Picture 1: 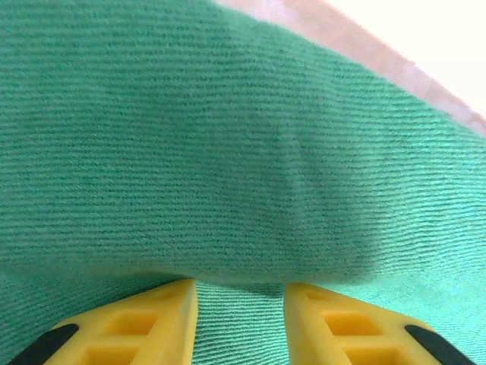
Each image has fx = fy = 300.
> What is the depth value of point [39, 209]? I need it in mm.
73 millimeters.
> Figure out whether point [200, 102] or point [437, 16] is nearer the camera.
Point [200, 102].
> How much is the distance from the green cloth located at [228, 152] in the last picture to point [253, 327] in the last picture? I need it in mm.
60 millimeters.
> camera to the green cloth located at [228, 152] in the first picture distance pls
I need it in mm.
81 millimeters.
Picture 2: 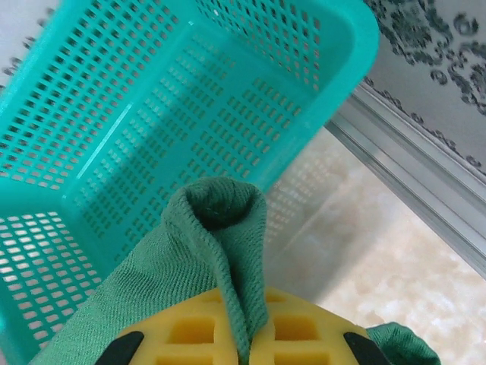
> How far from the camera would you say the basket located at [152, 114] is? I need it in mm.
345 millimeters.
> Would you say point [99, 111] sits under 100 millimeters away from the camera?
No.
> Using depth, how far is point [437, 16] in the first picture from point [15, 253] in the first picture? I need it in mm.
155 millimeters.
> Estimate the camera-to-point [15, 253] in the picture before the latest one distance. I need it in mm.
71 millimeters.
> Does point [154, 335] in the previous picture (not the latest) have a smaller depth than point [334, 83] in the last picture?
Yes.
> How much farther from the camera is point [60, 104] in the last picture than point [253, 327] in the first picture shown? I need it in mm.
212 millimeters.
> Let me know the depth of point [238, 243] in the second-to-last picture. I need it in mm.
87 millimeters.
